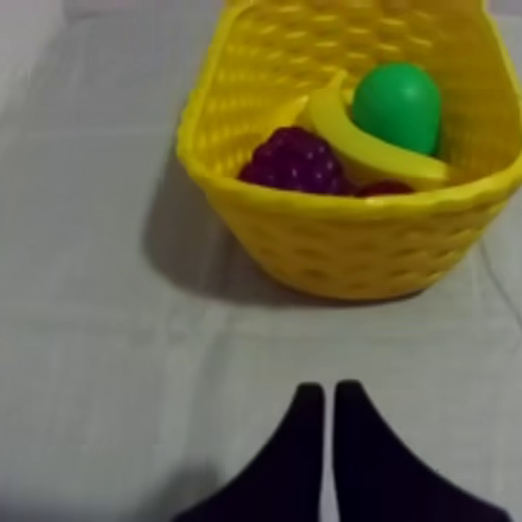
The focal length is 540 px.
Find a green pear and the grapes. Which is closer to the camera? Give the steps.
Green pear: at (399, 104), depth: about 36.7 cm
Grapes: at (295, 160), depth: about 32.2 cm
Compare the depths: 32.2 < 36.7
Answer: grapes
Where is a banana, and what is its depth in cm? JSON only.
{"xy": [368, 146], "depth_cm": 36.1}
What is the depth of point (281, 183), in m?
0.32
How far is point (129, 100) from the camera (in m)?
0.47
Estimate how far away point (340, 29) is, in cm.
41.3
